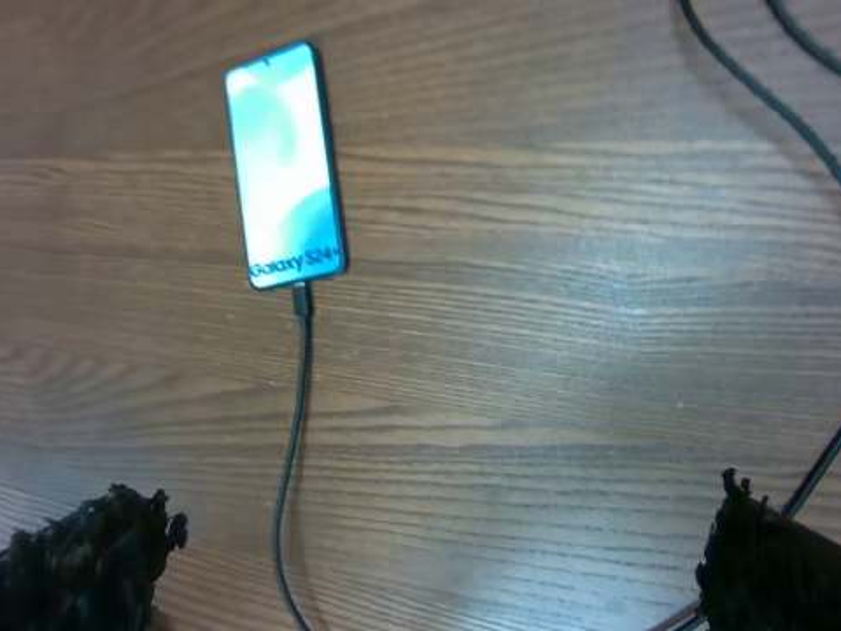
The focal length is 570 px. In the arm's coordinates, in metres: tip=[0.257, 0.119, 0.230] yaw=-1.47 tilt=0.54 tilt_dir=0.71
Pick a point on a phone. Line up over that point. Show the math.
Phone: pixel (275, 90)
Going straight down, the gripper lands at: (578, 377)
Gap right in the picture ≈ -0.202 m
Gap up in the picture ≈ 0.187 m
Picture right, in the arm's axes = (cos(yaw), sin(yaw)) = (cos(-1.47), sin(-1.47)) = (0.101, -0.995)
Picture up, in the arm's axes = (-sin(yaw), cos(yaw)) = (0.995, 0.101)
Move = gap right · picture right + gap up · picture up = -0.202 · (0.101, -0.995) + 0.187 · (0.995, 0.101) = (0.166, 0.220) m
New position = tip + move = (0.257, 0.119) + (0.166, 0.220) = (0.423, 0.339) m
Distance to move = √(0.166² + 0.220²) = 0.276 m
Lined up before moving (within 0.02 m)? 0.276 ≥ 0.02, so no
